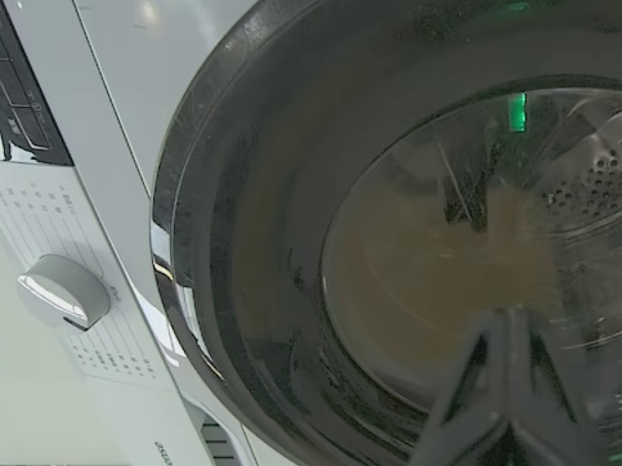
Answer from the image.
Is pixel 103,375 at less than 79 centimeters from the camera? Yes.
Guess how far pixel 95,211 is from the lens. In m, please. Estimated at 0.483 meters.
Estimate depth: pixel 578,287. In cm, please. Approximately 44.2 centimeters.
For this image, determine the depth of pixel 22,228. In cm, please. Looks like 51.8 centimeters.
